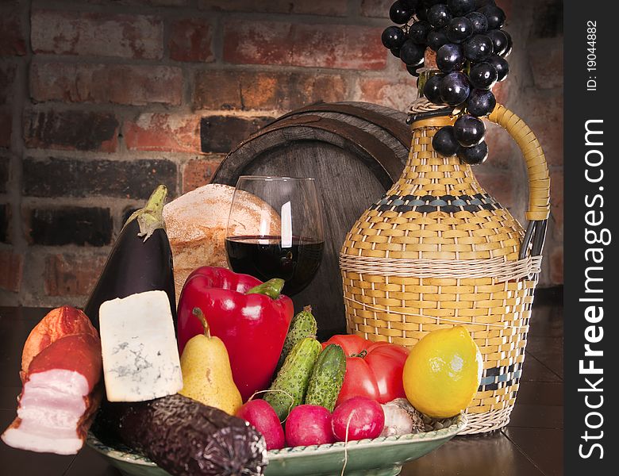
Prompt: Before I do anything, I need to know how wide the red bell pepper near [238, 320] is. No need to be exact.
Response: 0.1 metres

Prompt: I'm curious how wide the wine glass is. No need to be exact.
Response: 0.1 metres

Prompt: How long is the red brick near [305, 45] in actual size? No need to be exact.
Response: 0.3 metres

